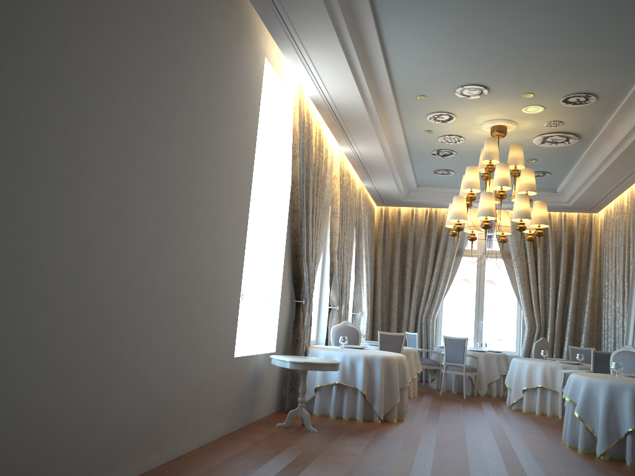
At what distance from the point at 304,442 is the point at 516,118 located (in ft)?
17.7

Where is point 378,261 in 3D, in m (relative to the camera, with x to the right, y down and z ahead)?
(1.47, 0.56, 13.21)

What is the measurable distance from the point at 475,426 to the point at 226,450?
12.4ft

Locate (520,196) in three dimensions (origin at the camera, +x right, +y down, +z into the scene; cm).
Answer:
(274, -56, 743)

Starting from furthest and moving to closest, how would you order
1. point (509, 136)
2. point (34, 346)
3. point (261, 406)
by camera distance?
point (509, 136)
point (261, 406)
point (34, 346)

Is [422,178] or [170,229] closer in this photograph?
[170,229]

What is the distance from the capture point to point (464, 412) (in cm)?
839

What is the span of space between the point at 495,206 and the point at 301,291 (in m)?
2.88

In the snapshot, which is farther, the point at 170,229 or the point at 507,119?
the point at 507,119

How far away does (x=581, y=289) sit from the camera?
12291 millimetres

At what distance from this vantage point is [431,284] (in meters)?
12.8

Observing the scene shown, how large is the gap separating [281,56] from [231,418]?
165 inches

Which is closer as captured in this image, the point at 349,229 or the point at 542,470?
the point at 542,470

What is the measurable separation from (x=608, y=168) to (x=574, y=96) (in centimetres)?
260

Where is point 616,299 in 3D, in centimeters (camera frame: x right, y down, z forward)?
(589, 122, 1083)

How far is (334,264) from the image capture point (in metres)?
9.60

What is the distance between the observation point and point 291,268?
7484 millimetres

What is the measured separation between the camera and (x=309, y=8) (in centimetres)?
509

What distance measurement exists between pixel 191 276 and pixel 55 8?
2.33 meters

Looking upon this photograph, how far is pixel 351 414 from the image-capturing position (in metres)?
7.00

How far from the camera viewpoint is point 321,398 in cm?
706

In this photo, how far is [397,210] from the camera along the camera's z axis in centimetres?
1341

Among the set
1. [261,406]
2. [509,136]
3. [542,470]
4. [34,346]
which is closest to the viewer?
[34,346]
